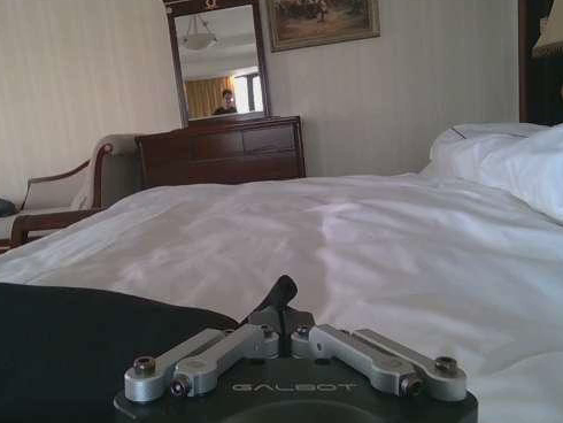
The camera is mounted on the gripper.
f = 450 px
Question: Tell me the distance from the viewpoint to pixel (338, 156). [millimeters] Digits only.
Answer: 3509

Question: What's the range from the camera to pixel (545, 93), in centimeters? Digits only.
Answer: 312.8

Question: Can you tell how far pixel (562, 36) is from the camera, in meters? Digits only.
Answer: 2.023

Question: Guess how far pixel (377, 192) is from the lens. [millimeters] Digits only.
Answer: 1023

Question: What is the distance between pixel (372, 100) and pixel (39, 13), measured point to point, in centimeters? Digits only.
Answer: 271.3

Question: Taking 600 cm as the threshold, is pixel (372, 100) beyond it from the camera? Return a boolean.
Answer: False

